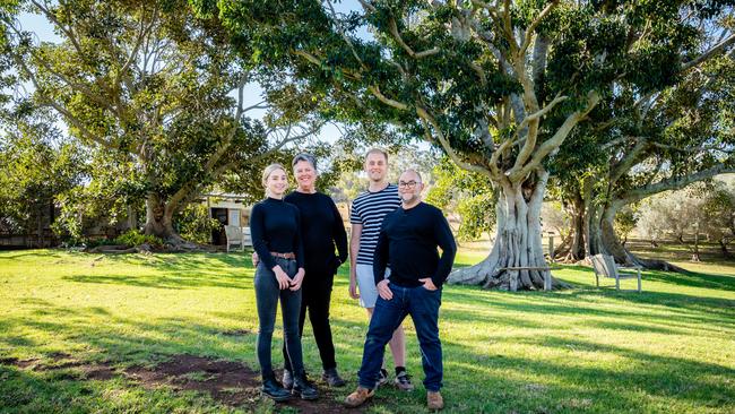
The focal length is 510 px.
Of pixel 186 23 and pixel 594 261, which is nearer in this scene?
pixel 594 261

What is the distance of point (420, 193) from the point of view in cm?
405

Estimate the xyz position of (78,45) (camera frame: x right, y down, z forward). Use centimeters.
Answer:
(-995, -555, 1745)

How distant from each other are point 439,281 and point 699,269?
91.7ft

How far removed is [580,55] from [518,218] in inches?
195

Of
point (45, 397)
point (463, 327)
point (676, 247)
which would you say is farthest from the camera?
point (676, 247)

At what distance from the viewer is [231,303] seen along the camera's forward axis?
341 inches

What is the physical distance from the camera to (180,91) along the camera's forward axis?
18219 mm

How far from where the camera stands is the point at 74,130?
2027cm

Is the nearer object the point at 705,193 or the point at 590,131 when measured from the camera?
the point at 590,131

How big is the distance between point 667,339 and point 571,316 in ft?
7.76

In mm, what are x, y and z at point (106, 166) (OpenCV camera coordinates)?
(-9807, -1510, 19062)

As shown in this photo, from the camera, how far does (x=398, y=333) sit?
14.2 feet

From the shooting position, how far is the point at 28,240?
80.8ft

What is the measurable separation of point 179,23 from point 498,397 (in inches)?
694

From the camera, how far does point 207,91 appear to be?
18484 mm

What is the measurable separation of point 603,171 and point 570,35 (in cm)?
1230

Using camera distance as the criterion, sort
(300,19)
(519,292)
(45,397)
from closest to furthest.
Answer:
(45,397) → (300,19) → (519,292)

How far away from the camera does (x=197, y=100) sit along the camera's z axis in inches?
725

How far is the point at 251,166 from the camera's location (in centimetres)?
2159

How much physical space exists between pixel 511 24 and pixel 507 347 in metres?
7.44

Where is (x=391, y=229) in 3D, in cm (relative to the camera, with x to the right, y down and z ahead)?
(19, 17, 397)
